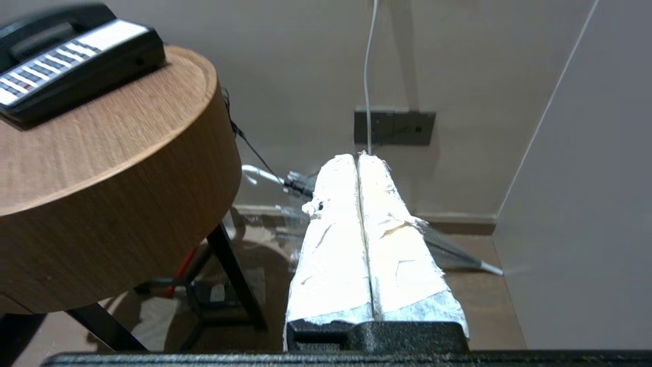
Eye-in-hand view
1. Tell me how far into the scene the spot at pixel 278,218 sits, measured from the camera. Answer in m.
0.998 metres
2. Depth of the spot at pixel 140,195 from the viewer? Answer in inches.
13.2 inches
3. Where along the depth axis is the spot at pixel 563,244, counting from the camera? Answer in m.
0.597 metres
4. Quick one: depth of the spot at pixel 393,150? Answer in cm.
77.7 centimetres
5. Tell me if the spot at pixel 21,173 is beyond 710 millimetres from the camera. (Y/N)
N
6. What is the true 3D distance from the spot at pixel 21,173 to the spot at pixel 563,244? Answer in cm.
80.0 centimetres
